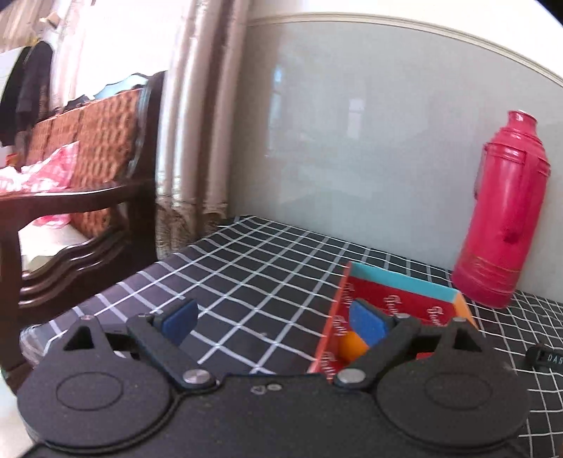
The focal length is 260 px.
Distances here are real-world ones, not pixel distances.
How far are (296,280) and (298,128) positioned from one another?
36.8cm

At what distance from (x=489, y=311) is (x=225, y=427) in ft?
1.585

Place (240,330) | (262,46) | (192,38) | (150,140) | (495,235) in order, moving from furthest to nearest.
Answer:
(150,140) > (262,46) > (192,38) > (495,235) > (240,330)

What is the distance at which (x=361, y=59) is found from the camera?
0.457 metres

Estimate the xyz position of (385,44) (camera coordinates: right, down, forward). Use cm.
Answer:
(24.2, -42.9, 42.0)

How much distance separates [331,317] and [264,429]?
0.600 feet

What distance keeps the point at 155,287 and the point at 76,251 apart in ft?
1.313

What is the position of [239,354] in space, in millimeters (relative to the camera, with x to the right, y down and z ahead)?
(-35, 111, 235)

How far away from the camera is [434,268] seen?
1.542 ft

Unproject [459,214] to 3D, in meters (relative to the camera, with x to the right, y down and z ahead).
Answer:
(0.391, -0.054, 0.456)

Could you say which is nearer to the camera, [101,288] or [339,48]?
[339,48]

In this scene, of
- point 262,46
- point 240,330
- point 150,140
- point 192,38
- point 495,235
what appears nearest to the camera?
point 240,330

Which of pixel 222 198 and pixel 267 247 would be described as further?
pixel 222 198

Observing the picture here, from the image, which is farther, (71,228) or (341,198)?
(71,228)

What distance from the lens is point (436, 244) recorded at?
495mm

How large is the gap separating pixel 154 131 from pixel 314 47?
1.522 feet

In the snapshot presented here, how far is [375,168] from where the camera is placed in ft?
1.697

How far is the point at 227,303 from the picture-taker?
31.0 centimetres

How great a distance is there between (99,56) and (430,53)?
1573 mm

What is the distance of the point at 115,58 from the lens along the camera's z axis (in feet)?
2.915

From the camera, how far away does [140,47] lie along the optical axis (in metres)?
0.805

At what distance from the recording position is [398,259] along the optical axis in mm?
496

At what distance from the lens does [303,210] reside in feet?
2.010
